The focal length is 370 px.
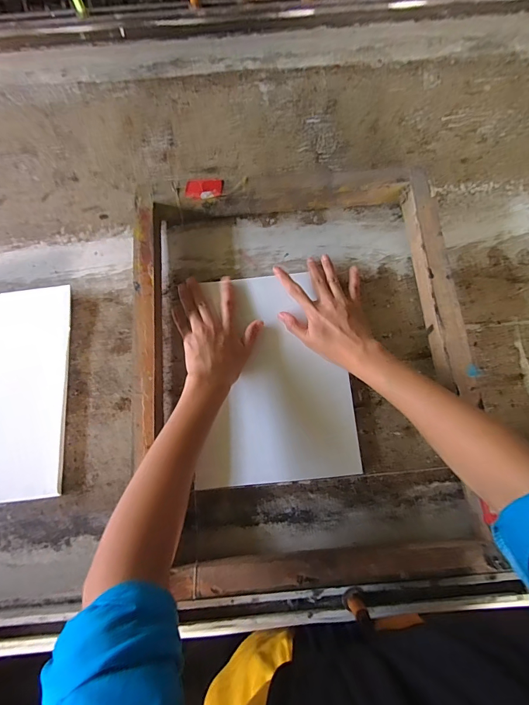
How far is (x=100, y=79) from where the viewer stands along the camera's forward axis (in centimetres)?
63.6

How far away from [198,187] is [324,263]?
0.654 ft

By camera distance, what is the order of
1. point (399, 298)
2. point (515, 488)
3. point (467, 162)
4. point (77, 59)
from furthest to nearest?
point (77, 59) → point (467, 162) → point (399, 298) → point (515, 488)

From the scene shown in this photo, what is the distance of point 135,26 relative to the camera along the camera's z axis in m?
0.652

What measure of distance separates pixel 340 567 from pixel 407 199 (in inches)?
18.65

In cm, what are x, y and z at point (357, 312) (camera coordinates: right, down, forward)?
(11.8, -5.0, 47.1)

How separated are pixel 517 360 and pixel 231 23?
27.97 inches

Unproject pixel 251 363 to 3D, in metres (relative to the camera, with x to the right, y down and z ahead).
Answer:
(-0.017, 0.014, 0.475)

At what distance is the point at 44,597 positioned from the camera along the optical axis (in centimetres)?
40.4

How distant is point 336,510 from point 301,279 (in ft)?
0.996

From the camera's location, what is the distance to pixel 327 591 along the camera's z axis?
37.6 centimetres

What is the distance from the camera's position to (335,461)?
1.430 ft

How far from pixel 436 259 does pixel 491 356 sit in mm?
149

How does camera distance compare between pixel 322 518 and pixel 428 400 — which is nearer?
pixel 428 400

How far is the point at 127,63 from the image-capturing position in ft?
2.126

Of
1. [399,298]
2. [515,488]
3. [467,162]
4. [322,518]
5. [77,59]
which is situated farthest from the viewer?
[77,59]

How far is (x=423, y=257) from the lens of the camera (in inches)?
19.11

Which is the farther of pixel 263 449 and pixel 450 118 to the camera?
pixel 450 118

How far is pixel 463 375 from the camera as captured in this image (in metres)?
0.427

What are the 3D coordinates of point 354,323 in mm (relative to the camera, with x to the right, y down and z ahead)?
(111, -35, 456)

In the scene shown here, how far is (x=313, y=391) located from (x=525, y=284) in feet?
1.101

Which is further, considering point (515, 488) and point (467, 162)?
point (467, 162)

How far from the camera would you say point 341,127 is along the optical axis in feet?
1.978
